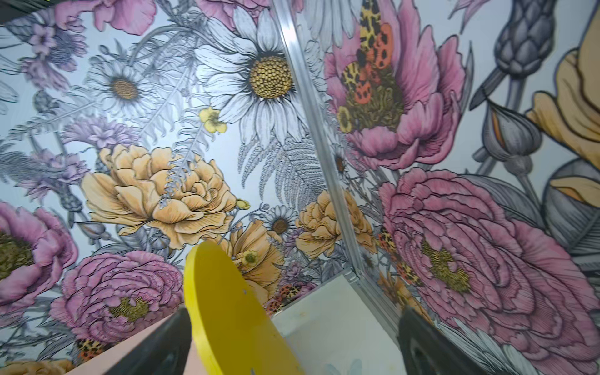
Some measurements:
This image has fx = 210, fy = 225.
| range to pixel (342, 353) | 60.4 centimeters. |
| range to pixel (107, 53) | 44.0 centimeters. |
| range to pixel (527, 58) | 17.5 centimeters. |
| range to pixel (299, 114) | 59.6 centimeters. |
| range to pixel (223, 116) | 54.2 centimeters. |
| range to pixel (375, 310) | 67.8 centimeters. |
